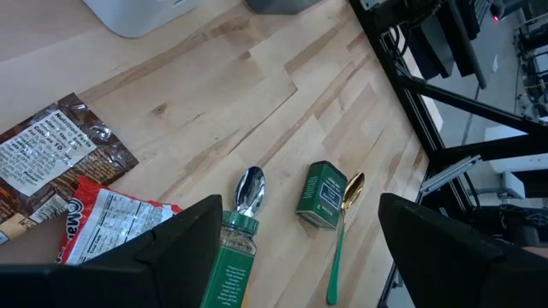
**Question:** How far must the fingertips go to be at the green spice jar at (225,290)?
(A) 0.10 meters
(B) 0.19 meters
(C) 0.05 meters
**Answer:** B

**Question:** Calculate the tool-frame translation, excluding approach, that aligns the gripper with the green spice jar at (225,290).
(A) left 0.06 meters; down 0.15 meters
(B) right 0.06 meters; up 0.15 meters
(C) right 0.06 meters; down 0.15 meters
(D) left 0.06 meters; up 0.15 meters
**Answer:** A

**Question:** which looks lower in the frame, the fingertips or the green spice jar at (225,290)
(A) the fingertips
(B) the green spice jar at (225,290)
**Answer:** B

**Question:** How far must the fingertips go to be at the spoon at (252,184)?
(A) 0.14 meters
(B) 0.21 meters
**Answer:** B

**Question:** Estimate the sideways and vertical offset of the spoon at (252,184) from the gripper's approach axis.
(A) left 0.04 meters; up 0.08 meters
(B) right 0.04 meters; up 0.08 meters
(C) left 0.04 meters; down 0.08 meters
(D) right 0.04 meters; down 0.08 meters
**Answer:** C

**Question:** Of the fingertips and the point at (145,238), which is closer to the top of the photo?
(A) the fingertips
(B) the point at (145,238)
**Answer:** A

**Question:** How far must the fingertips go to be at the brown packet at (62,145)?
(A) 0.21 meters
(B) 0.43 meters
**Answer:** A

